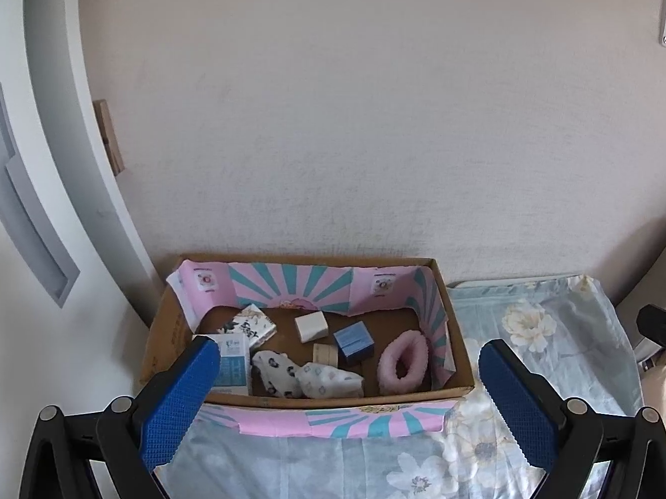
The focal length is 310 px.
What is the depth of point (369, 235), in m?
0.344
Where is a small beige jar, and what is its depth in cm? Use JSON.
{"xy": [325, 355], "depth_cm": 34.4}
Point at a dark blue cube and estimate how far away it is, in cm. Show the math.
Pixel: (354, 342)
Edge pixels: (347, 326), (362, 360)
Apparent size = sqrt((362 - 347)**2 + (360 - 326)**2) = 37 px
Physical size ~ 4.4 cm
Depth = focal length * physical size / apparent size = 310 * 4.4 / 37 = 36.9 cm
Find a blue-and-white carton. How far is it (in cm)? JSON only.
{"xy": [233, 365], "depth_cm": 29.8}
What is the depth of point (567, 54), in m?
0.198
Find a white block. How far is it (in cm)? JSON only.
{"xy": [311, 327], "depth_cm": 37.4}
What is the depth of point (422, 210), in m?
0.326
